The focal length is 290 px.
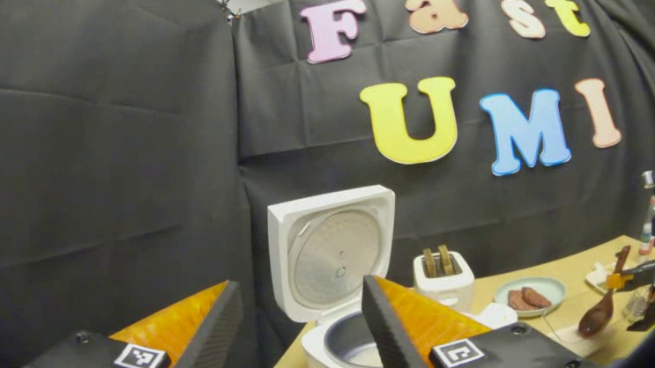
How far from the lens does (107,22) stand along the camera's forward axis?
0.498 meters

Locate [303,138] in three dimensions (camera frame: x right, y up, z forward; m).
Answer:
(-0.088, 0.193, 1.041)

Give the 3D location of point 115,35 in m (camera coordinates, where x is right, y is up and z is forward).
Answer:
(-0.618, 0.489, 0.539)

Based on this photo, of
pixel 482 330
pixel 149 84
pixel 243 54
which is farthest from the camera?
pixel 243 54

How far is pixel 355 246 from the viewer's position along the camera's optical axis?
1.686 feet

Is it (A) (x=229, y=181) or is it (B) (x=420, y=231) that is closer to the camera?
(B) (x=420, y=231)

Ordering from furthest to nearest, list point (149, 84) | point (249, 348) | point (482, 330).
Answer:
point (249, 348), point (149, 84), point (482, 330)

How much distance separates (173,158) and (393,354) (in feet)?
2.889

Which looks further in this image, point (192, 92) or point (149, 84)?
point (192, 92)

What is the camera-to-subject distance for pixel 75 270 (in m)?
0.419

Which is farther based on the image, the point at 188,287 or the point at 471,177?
the point at 471,177

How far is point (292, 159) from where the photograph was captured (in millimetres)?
1050

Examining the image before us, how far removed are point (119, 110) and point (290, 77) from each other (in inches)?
27.24

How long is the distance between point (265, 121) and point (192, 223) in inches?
21.41

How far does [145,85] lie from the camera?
2.226 ft

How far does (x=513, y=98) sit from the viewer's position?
807 mm

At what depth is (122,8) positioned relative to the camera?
1.779 ft

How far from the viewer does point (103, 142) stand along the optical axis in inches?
21.33

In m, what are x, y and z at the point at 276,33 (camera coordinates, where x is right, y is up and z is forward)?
(-0.217, 0.781, 1.097)

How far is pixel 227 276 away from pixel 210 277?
9.3 centimetres

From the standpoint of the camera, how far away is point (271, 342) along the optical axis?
1.079 meters

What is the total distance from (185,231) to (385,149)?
73.0 centimetres

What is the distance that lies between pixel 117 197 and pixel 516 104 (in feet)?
4.236
